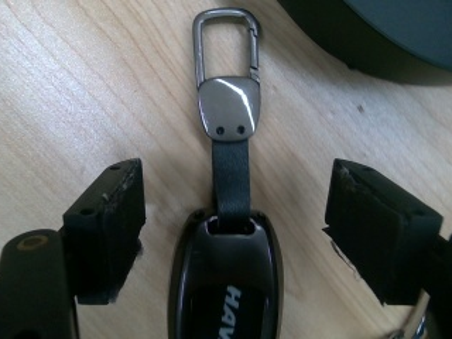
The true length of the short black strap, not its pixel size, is 0.026 metres.
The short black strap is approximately 0.010 metres in width.
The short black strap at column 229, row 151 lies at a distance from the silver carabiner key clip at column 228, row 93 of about 0.020 metres.
